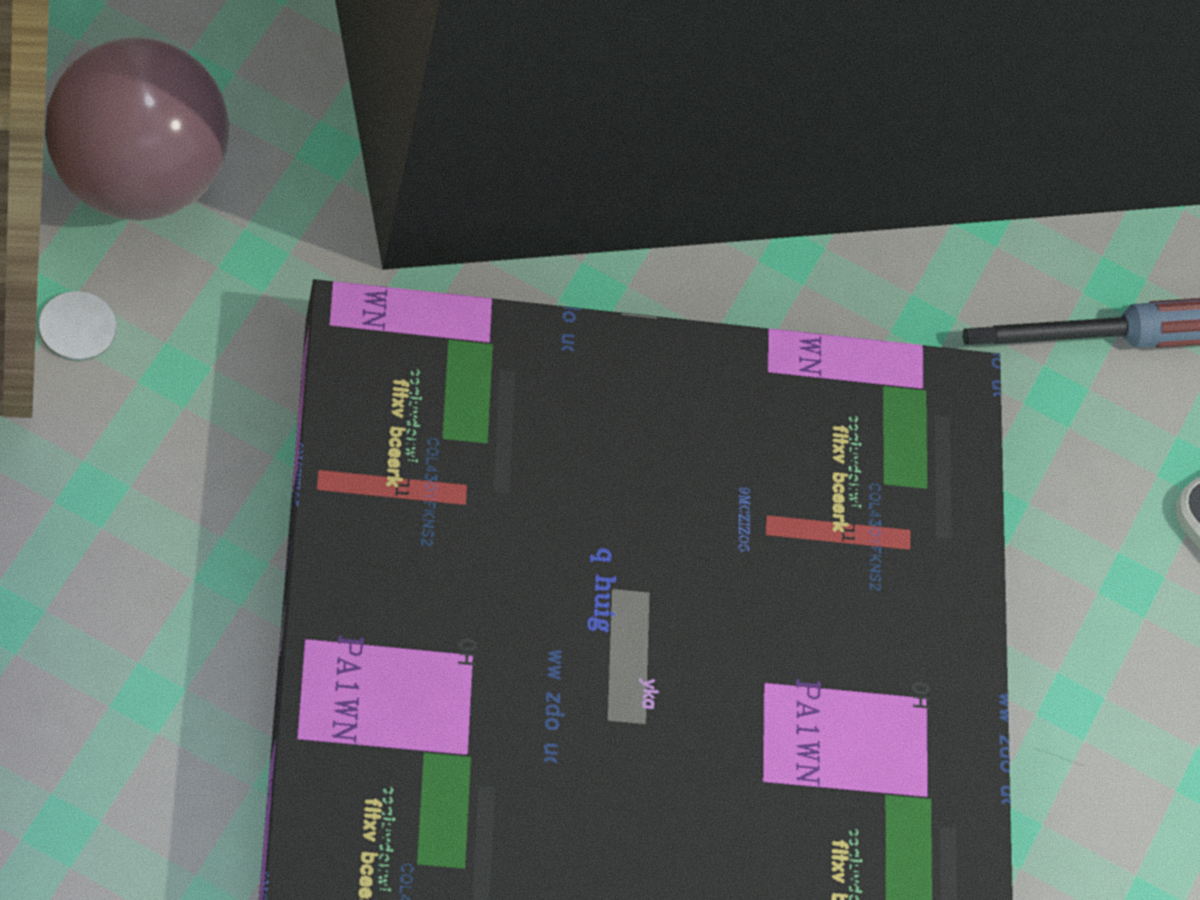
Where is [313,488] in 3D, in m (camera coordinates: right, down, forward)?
(-0.085, 0.011, 1.048)

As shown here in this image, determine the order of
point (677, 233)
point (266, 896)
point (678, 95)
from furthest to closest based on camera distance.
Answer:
1. point (677, 233)
2. point (678, 95)
3. point (266, 896)

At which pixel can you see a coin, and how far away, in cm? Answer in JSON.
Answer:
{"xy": [77, 326], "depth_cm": 108.7}

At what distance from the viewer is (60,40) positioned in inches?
44.67

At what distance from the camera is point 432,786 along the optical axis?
101.1 centimetres

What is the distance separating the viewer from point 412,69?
3.387ft

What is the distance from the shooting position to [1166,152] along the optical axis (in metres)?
1.14

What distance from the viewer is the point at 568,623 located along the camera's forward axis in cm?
104.1

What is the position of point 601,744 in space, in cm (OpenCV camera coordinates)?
(0.0, 8.6, 102.5)

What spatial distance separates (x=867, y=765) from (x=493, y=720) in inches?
4.38

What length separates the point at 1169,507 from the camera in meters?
1.12

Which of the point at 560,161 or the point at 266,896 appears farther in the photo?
the point at 560,161

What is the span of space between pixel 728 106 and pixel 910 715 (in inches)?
7.52

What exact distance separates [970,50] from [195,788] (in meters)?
0.32

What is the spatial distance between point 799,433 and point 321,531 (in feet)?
0.50

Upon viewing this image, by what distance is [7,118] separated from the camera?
3.023 ft

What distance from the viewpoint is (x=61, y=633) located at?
1042 millimetres

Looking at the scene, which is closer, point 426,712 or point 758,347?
point 426,712
